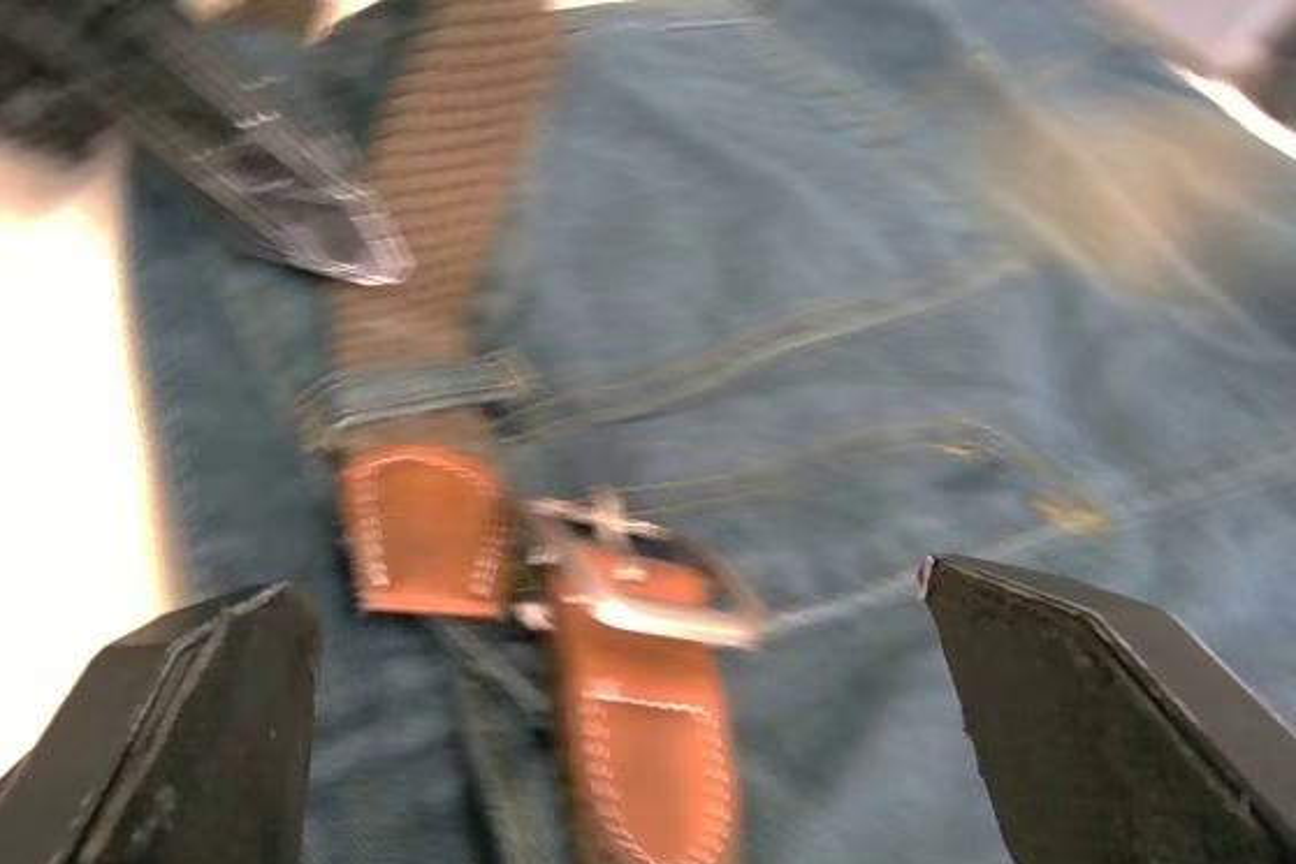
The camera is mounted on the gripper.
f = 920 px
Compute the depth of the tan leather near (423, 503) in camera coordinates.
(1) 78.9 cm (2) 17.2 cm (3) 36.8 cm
(2) 17.2 cm
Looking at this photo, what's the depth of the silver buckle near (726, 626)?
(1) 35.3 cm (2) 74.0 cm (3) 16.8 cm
(3) 16.8 cm
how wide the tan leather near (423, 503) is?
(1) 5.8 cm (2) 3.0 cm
(2) 3.0 cm
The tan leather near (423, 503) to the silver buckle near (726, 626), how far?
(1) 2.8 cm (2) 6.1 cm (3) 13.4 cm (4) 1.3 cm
(2) 6.1 cm
